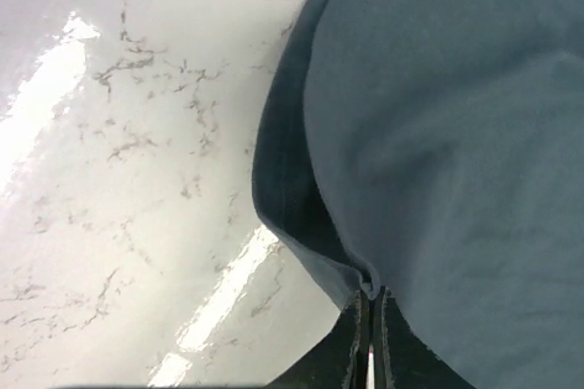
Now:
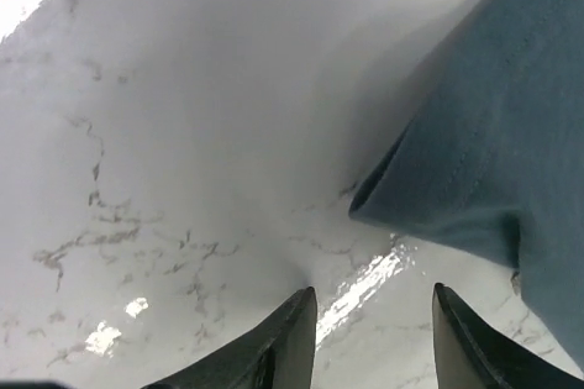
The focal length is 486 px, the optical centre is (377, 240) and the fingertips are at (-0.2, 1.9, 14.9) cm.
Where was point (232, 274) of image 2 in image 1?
[218, 94]
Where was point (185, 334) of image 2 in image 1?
[193, 140]
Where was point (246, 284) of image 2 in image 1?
[228, 102]
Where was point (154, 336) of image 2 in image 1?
[173, 141]
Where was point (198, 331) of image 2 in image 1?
[201, 139]
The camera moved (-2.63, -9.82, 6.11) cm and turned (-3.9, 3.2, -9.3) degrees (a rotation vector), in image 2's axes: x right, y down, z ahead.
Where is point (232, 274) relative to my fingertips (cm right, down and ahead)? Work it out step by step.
In image 1: (218, 94)
Lens distortion: small
Corrected for the turn = (218, 94) rotated by (3.9, -3.2, 9.3) degrees = (213, 27)
Disparity in y = 27 - 274 = -247 px
Pixels from centre = 27 - 240 = -213 px
Depth = (focal length · move down - pixels from centre · move ahead) / disparity = (486 · (-9.82) - (-213) · 6.11) / (-247) = (-4772.52 - (-1301.43)) / (-247) = -3471.09 / (-247) = 14.1 cm
Right of the camera = (x - centre x) · depth / focal length = (232 - 377) · 14.1 / 486 = -4.2 cm
Down from the camera = (y - centre y) · depth / focal length = (274 - 240) · 14.1 / 486 = 1.0 cm
Offset = (right, down, depth) - fingertips = (-4.2, 1.0, 14.1) - (-0.2, 1.9, 14.9) = (-4.0, -0.9, -0.8) cm
Between the fingers? maybe
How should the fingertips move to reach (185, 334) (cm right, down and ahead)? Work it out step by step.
In image 1: (193, 140)
Lens distortion: small
Corrected for the turn = (193, 140) rotated by (3.9, -3.2, 9.3) degrees = (180, 70)
Disparity in y = 70 - 334 = -264 px
Pixels from centre = 70 - 240 = -170 px
Depth = (focal length · move down - pixels from centre · move ahead) / disparity = (486 · (-9.82) - (-170) · 6.11) / (-264) = (-4772.52 - (-1038.7)) / (-264) = -3733.82 / (-264) = 14.1 cm
Right of the camera = (x - centre x) · depth / focal length = (185 - 377) · 14.1 / 486 = -5.6 cm
Down from the camera = (y - centre y) · depth / focal length = (334 - 240) · 14.1 / 486 = 2.7 cm
Offset = (right, down, depth) - fingertips = (-5.6, 2.7, 14.1) - (-0.2, 1.9, 14.9) = (-5.4, 0.8, -0.8) cm
Between the fingers? no
